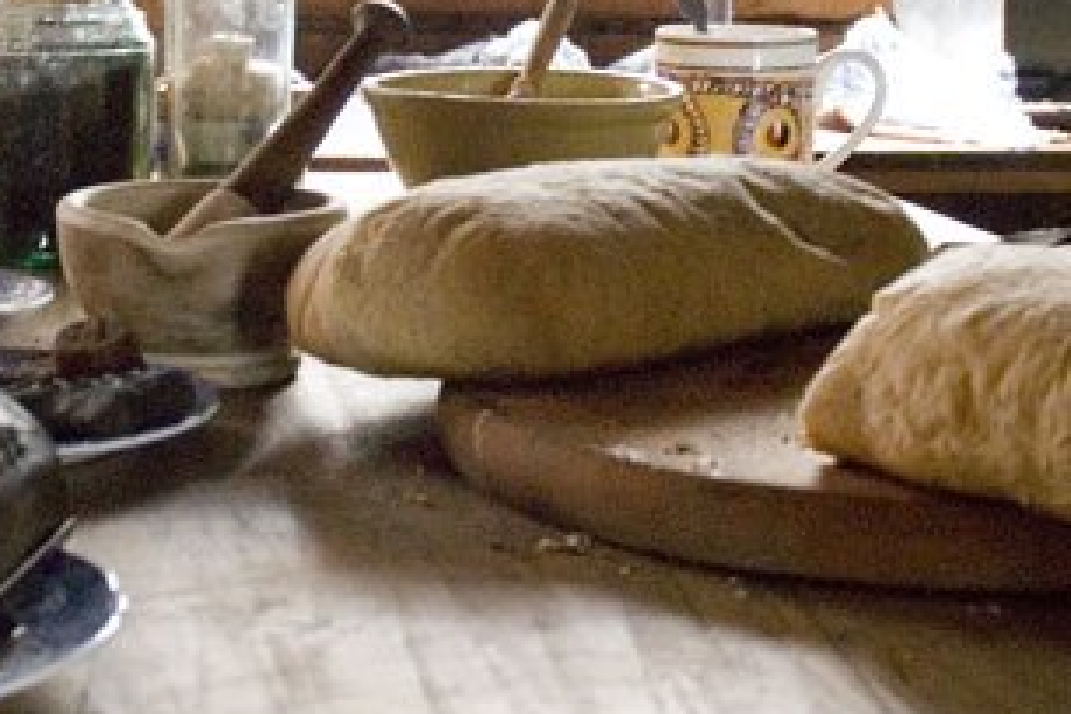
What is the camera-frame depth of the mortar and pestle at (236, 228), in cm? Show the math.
Opposite edges: (367, 0), (235, 392)
Actual size across the line of sight ≈ 21.6 cm
Apparent size = √((367 - 235)² + (392 - 0)²) = 414 px
Focal length ≈ 2530 px
Depth = focal length × actual size / apparent size = 2530 × 21.6 / 414 = 132.0 cm
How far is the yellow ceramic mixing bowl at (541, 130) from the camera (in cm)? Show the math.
Opposite edges: (377, 132), (681, 94)
Actual size across the line of sight ≈ 19.1 cm
Apparent size = √((681 - 377)² + (132 - 94)²) = 306 px
Depth = focal length × actual size / apparent size = 2530 × 19.1 / 306 = 157.9 cm
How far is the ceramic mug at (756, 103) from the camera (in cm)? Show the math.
Opposite edges: (654, 72), (888, 91)
Actual size across the line of sight ≈ 16.6 cm
Apparent size = √((888 - 654)² + (91 - 72)²) = 235 px
Depth = focal length × actual size / apparent size = 2530 × 16.6 / 235 = 178.7 cm
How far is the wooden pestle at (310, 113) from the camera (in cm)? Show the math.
Opposite edges: (386, 0), (183, 239)
Actual size across the line of sight ≈ 17.4 cm
Apparent size = √((386 - 183)² + (239 - 0)²) = 314 px
Depth = focal length × actual size / apparent size = 2530 × 17.4 / 314 = 140.2 cm
